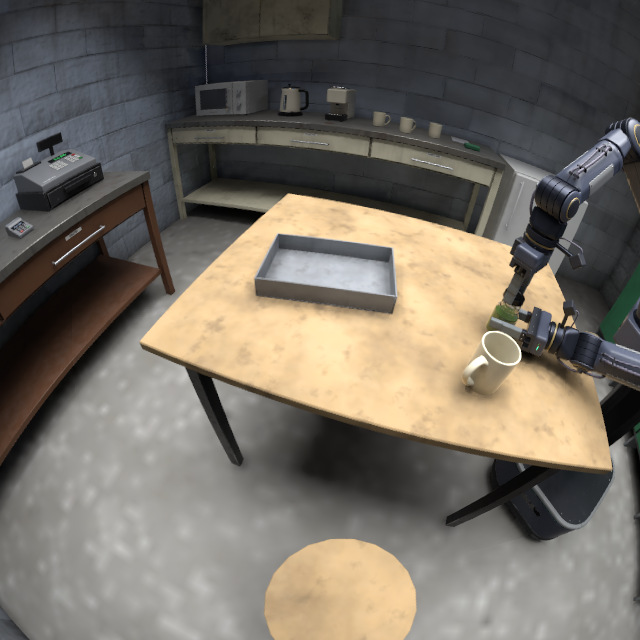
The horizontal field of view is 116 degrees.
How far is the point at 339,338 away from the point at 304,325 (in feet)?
0.247

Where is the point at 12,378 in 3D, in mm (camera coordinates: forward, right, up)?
(1009, -1510, -287)

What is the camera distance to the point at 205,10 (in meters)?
1.435

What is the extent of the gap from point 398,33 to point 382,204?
1.405 m

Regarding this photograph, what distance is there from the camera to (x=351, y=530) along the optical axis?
0.950 m

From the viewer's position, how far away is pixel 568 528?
2.242 feet

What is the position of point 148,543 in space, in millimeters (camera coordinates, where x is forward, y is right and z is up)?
(827, -623, -812)

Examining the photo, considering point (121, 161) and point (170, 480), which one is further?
point (121, 161)

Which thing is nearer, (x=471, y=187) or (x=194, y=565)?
(x=194, y=565)

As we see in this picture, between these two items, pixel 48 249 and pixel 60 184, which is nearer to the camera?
pixel 48 249

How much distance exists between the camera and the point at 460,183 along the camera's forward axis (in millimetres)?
2171

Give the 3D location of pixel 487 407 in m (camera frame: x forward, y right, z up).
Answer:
(0.502, 0.303, -0.158)

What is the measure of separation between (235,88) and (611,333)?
3120 mm

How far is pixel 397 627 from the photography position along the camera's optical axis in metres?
0.415

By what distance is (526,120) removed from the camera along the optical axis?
5.374 feet

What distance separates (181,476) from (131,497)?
236 millimetres

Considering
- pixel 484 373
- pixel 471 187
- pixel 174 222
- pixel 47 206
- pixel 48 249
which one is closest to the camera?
pixel 484 373

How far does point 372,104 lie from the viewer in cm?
197.9

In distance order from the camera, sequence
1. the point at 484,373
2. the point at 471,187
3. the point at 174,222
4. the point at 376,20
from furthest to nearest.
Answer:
the point at 174,222 → the point at 471,187 → the point at 376,20 → the point at 484,373

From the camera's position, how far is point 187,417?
1.235m

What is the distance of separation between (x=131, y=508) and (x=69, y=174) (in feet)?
4.819

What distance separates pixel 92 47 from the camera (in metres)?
1.020

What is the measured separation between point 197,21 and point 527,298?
3024 millimetres
